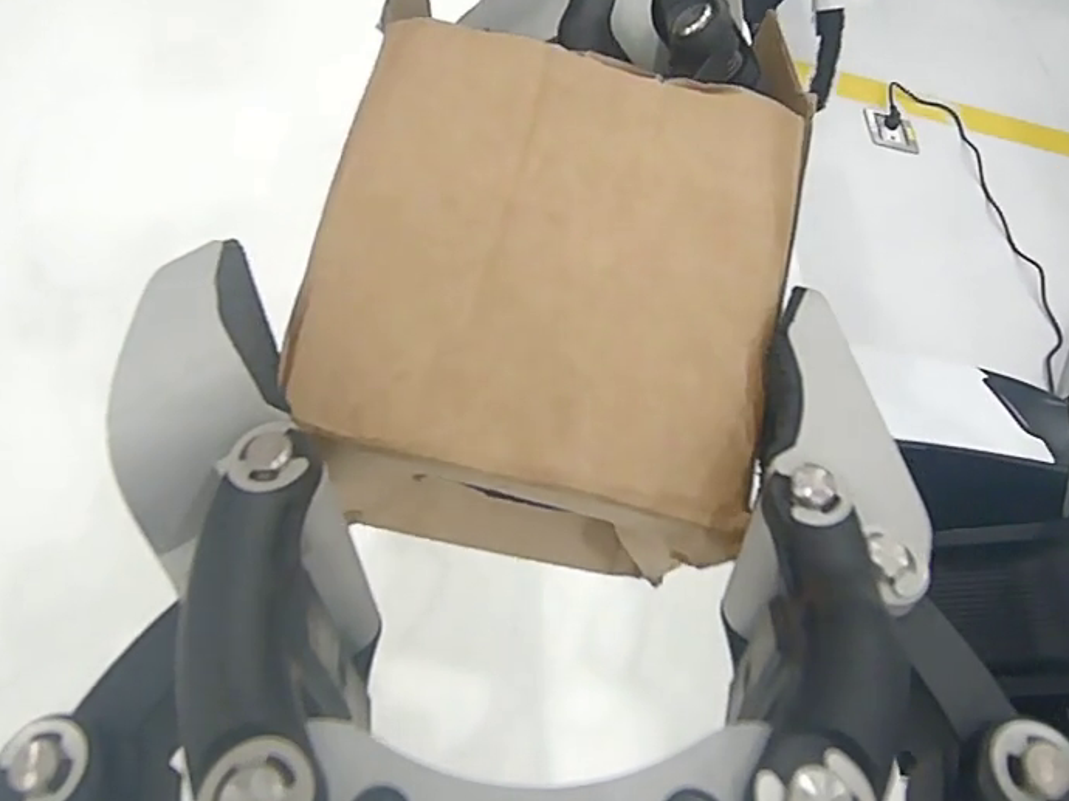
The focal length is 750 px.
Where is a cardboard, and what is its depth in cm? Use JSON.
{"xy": [530, 332], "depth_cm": 10.8}
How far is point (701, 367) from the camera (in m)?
0.113
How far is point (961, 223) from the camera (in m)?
1.593
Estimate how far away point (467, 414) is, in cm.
10.3
